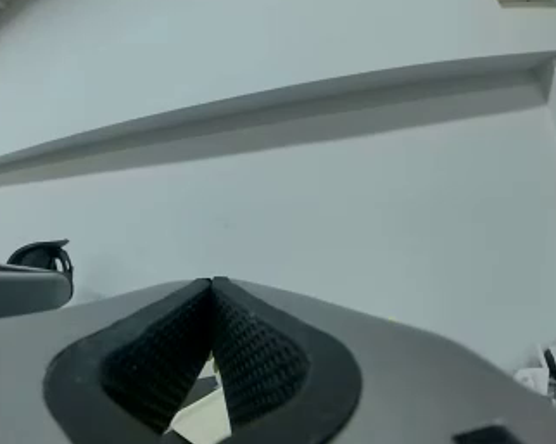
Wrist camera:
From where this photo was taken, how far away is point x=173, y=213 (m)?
0.978 metres
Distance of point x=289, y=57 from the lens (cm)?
75.5 centimetres
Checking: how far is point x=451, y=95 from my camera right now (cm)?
85.5 centimetres
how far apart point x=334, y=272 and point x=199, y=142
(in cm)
68.8 centimetres
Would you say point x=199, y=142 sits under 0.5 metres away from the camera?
no
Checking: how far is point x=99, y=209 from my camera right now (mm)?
1023 millimetres
